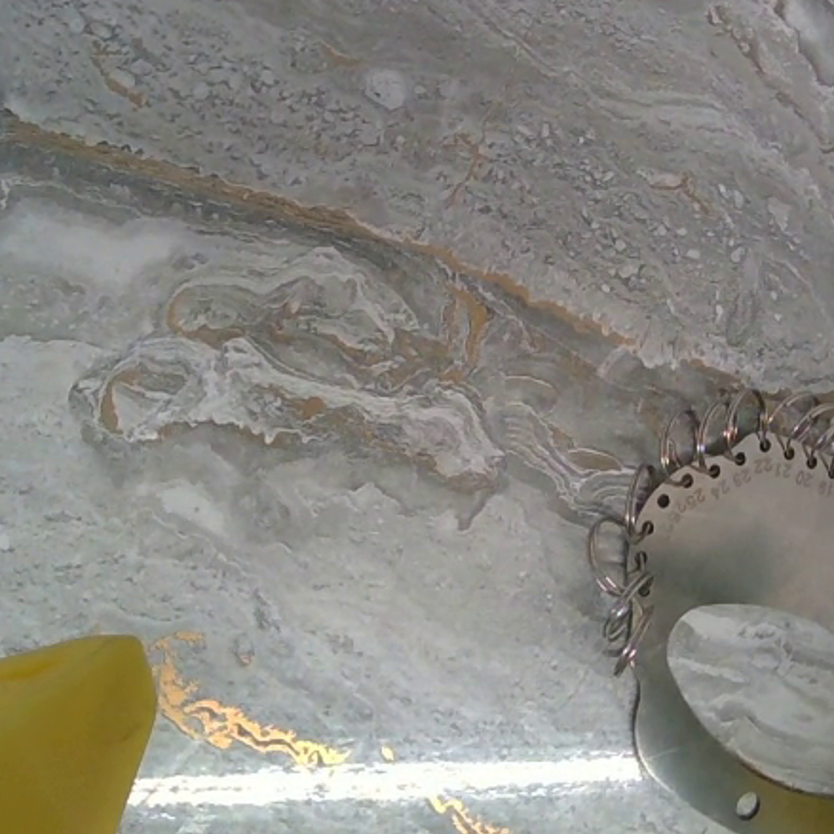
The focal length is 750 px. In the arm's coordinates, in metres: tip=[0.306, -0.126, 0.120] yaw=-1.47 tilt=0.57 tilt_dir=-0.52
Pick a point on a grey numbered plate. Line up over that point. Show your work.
Grey numbered plate: at (779, 534)
Going straight down, the gripper lands at: (369, 539)
Error right in the picture ≈ 0.131 m
Error up in the picture ≈ -0.007 m
Picture right, in the arm's axes = (cos(yaw), sin(yaw)) = (cos(-1.47), sin(-1.47)) = (0.101, -0.995)
Picture up, in the arm's axes = (-sin(yaw), cos(yaw)) = (0.995, 0.101)
Move = error right × picture right + error up × picture up = 0.131 × (0.101, -0.995) + (-0.007) × (0.995, 0.101) = (0.006, -0.131) m
New position = tip + move = (0.306, -0.126) + (0.006, -0.131) = (0.312, -0.257) m
Length of the move = √(0.006² + (-0.131)²) = 0.131 m
Already lined up (within 0.02 m)? 0.131 ≥ 0.02, so no
